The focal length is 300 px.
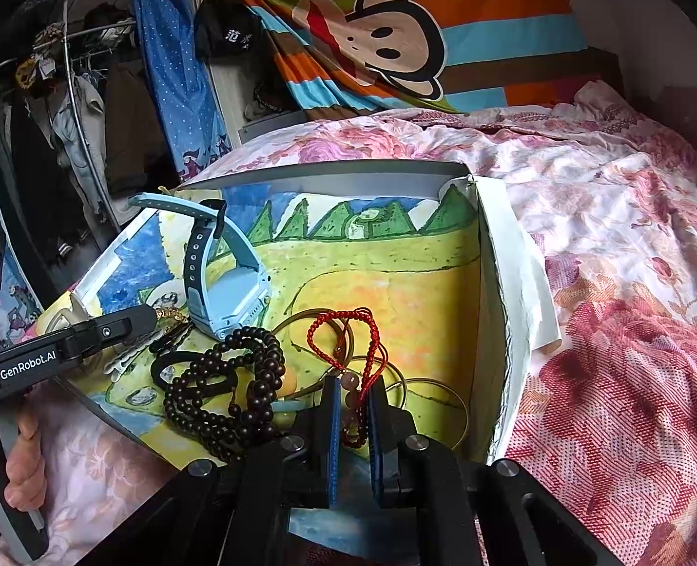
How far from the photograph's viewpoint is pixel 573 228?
0.752 feet

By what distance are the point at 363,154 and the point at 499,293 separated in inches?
13.92

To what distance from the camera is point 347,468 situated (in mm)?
92

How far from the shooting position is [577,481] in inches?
2.68

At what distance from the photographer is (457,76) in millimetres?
1070

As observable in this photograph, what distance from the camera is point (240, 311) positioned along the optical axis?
16.9 centimetres

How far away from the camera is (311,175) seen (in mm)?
271

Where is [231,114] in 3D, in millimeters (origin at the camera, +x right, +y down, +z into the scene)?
(-552, -816, 1191)

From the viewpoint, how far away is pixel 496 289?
0.127 metres

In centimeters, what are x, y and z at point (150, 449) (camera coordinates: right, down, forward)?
(-8.7, 7.0, 9.4)

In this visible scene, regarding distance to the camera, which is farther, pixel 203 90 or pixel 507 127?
pixel 203 90

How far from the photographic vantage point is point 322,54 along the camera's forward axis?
3.448ft

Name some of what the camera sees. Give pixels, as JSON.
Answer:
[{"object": "red cord bracelet", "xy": [346, 336]}, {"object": "rack", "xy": [72, 87]}, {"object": "dark bead bracelet", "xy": [234, 384]}, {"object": "floral pink bedspread", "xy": [638, 321]}]

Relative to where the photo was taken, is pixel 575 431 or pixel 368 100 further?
pixel 368 100

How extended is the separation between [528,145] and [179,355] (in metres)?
0.727

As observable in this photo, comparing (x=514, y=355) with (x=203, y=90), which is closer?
(x=514, y=355)

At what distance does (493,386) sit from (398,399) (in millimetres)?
43

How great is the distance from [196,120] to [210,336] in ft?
3.622
